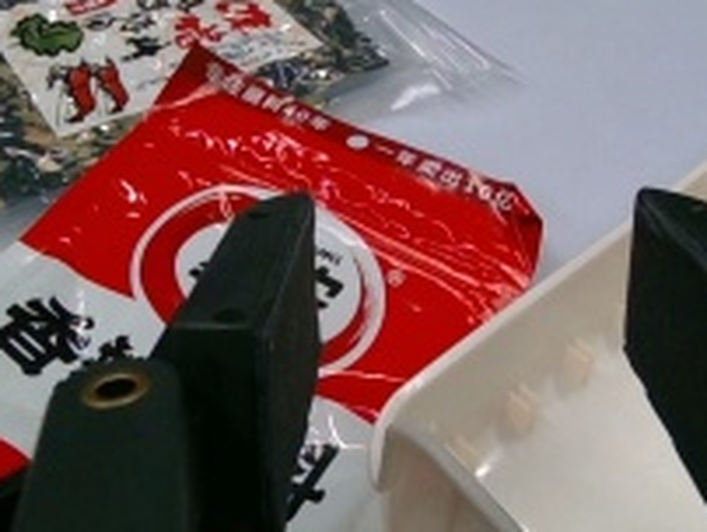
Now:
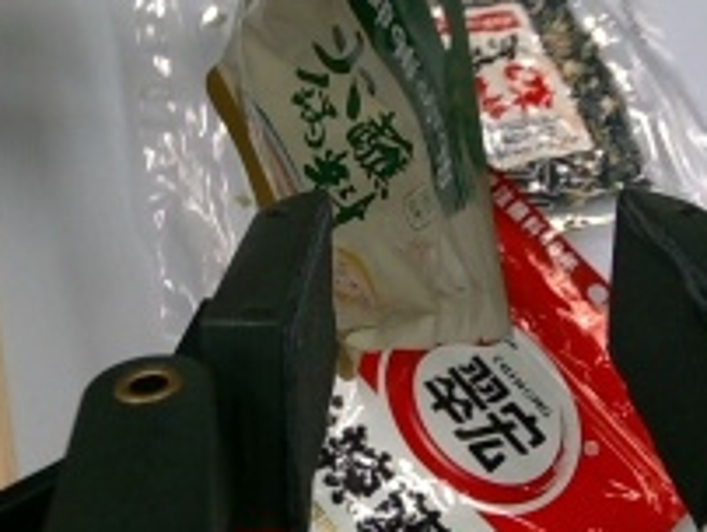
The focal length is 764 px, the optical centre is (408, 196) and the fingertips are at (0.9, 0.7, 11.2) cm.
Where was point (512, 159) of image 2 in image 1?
[243, 68]
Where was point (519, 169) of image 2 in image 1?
[253, 74]
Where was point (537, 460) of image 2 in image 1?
[341, 309]
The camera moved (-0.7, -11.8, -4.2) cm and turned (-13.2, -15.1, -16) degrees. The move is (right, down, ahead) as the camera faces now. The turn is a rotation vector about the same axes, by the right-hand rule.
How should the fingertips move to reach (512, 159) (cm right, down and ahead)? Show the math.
Same point in image 1: (243, 68)
Lens distortion: small
Without the rotation = (243, 68) rotated by (13.2, 15.1, 16) degrees = (510, -134)
Shift in y = -134 - 159 = -293 px
Pixels from centre = -134 - 196 = -330 px
Depth = (focal length * move down - pixels from centre * move ahead) / shift = (764 * (-11.8) - (-330) * (-4.2)) / (-293) = (-9015.2 - 1386) / (-293) = -10401.2 / (-293) = 35.5 cm
Right of the camera = (x - centre x) * depth / focal length = (512 - 408) * 35.5 / 764 = 4.8 cm
Down from the camera = (y - centre y) * depth / focal length = (159 - 196) * 35.5 / 764 = -1.7 cm
Offset = (right, down, depth) - fingertips = (4.8, -1.7, 35.5) - (0.9, 0.7, 11.2) = (3.9, -2.4, 24.3) cm
Between the fingers? no
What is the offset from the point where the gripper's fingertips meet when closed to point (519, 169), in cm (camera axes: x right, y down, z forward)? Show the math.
Same point in image 1: (253, 74)
Lens distortion: small
Without the rotation = (253, 74) rotated by (13.2, 15.1, 16) degrees = (519, -125)
Shift in y = -125 - 169 = -294 px
Pixels from centre = -125 - 196 = -321 px
Depth = (focal length * move down - pixels from centre * move ahead) / shift = (764 * (-11.8) - (-321) * (-4.2)) / (-294) = (-9015.2 - 1348.2) / (-294) = -10363.4 / (-294) = 35.2 cm
Right of the camera = (x - centre x) * depth / focal length = (519 - 408) * 35.2 / 764 = 5.1 cm
Down from the camera = (y - centre y) * depth / focal length = (169 - 196) * 35.2 / 764 = -1.2 cm
Offset = (right, down, depth) - fingertips = (5.1, -1.2, 35.2) - (0.9, 0.7, 11.2) = (4.2, -1.9, 24.0) cm
Between the fingers? no
